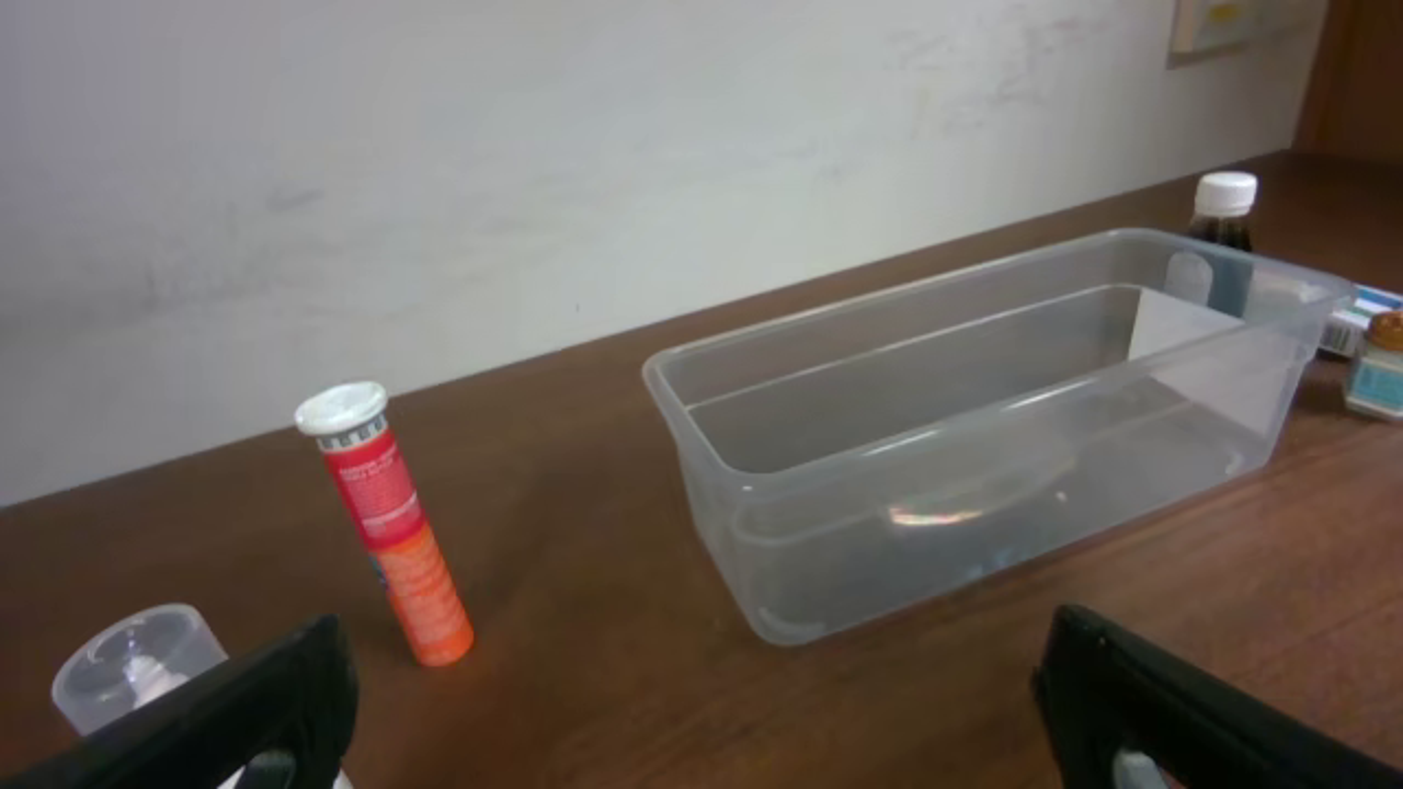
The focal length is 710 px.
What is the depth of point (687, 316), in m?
0.688
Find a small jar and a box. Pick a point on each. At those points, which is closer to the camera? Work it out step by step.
Small jar: pixel (1366, 397), depth ≈ 40.1 cm
Box: pixel (943, 424), depth ≈ 28.2 cm
Compare the depths: 28.2 < 40.1
Closer to the camera: box
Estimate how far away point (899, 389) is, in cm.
41.4
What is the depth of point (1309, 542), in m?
0.323
